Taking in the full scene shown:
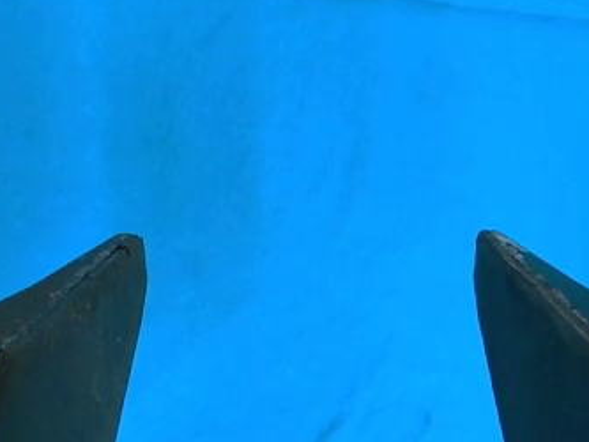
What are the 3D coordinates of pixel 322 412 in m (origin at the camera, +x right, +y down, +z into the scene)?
(0.012, 0.081, 0.301)

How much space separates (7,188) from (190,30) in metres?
0.087

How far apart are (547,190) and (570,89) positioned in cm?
5.4

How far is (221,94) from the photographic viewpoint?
26.6 cm

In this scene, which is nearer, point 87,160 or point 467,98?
point 87,160

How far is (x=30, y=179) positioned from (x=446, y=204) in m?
0.182

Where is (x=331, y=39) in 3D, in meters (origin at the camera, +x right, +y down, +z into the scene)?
(0.016, -0.076, 0.285)

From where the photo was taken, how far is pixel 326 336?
299mm

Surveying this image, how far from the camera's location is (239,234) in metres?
0.276

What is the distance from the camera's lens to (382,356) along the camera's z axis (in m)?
0.313

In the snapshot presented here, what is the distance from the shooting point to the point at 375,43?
11.65 inches

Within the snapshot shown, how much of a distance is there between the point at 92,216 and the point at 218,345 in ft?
0.234

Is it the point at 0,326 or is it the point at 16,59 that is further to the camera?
the point at 16,59

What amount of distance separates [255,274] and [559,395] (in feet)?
0.618

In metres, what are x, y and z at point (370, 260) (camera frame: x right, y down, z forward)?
(0.033, 0.017, 0.305)

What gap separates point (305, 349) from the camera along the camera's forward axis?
294 mm

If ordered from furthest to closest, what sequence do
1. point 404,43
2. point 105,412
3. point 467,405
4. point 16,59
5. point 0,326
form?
point 467,405 → point 404,43 → point 16,59 → point 105,412 → point 0,326

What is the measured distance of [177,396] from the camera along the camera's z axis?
0.270 meters

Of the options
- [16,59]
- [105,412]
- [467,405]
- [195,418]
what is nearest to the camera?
[105,412]

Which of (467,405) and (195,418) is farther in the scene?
(467,405)

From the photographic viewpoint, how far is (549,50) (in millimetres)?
343

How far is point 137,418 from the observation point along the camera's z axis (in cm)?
26.4

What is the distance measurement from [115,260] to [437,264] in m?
0.218
